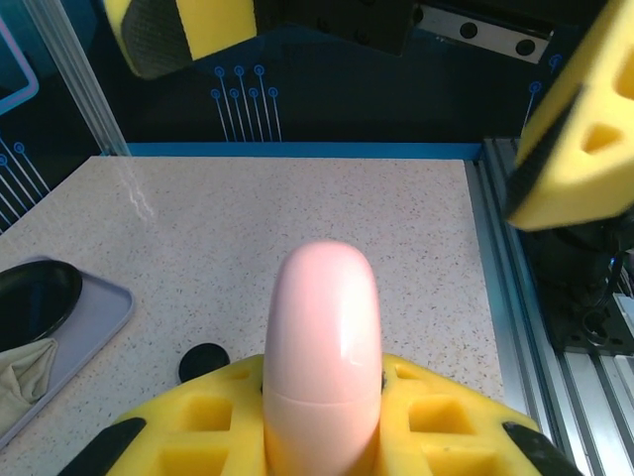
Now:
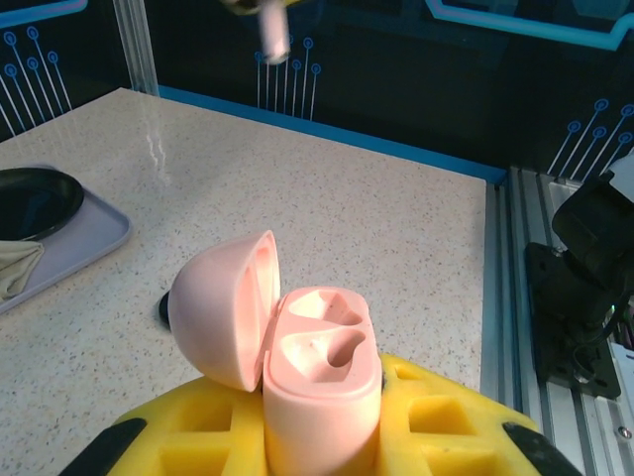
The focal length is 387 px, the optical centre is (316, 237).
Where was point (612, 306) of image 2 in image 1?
[611, 260]
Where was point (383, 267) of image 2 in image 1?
[383, 275]
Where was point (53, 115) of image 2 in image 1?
[34, 202]
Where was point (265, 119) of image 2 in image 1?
[237, 152]
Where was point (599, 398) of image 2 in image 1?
[618, 356]
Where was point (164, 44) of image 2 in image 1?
[122, 103]
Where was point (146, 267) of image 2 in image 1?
[157, 334]
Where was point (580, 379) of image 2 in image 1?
[594, 343]
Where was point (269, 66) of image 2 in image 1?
[228, 100]
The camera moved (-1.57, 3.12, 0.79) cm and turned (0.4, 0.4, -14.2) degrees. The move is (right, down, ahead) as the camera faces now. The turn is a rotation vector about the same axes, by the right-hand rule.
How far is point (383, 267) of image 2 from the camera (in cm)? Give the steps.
Match in image 1: (383, 275)
Lens distortion: small
Corrected for the turn = (383, 275) rotated by (-0.4, -0.4, 14.2) degrees = (369, 293)
Parallax in y = 293 − 267 = 26 px
Pixels from centre = 293 − 237 = 56 px
Depth = (focal length × move down − pixels from centre × move ahead) ÷ parallax = (387 × 3.12 − 56 × 0.79) ÷ 26 = (1207.44 − 44.24) ÷ 26 = 1163.2 ÷ 26 = 44.7 cm
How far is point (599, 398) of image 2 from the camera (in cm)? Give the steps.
Match in image 1: (618, 356)
Lens distortion: small
Corrected for the turn = (618, 356) rotated by (-0.4, -0.4, 14.2) degrees = (576, 428)
Parallax in y = 428 − 398 = 30 px
Pixels from centre = 428 − 237 = 191 px
Depth = (focal length × move down − pixels from centre × move ahead) ÷ parallax = (387 × 3.12 − 191 × 0.79) ÷ 30 = (1207.44 − 150.89) ÷ 30 = 1056.55 ÷ 30 = 35.2 cm
